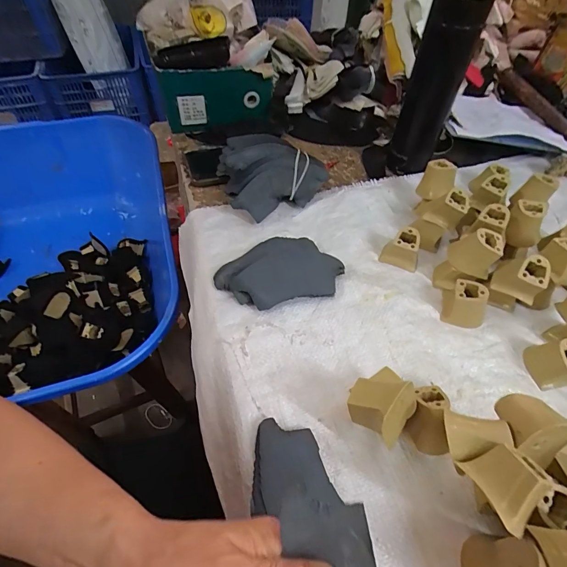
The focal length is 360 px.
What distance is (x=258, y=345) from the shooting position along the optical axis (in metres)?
0.358

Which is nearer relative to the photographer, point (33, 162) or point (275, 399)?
point (275, 399)

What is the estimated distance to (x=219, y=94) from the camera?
567 mm

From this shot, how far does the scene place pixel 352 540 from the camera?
0.578 feet

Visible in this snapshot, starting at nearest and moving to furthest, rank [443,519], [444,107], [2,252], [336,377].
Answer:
[443,519] < [336,377] < [444,107] < [2,252]

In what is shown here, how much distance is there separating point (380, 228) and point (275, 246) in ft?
0.499

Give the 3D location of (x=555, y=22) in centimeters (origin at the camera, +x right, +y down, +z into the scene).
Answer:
(45.7, -43.9, 60.4)

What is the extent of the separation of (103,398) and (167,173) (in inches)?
28.14

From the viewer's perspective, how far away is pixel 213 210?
0.468 metres

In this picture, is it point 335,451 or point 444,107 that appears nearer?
point 335,451

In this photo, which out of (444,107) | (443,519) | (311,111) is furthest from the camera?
(311,111)

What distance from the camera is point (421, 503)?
0.928 feet

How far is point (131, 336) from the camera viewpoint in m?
0.536

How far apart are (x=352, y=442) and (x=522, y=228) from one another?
31.2 cm

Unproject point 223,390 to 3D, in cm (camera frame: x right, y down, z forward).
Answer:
(-5.7, 10.2, 34.2)

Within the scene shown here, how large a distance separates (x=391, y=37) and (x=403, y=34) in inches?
1.03

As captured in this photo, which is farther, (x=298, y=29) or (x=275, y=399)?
(x=298, y=29)

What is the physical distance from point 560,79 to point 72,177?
3.135 ft

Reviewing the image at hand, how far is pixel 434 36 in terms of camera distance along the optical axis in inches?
17.14

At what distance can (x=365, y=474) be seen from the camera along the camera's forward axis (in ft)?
0.959

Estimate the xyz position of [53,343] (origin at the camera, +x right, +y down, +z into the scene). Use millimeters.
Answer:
(-326, 86, 511)

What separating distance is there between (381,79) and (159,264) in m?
0.530

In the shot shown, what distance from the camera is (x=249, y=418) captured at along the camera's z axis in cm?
31.7
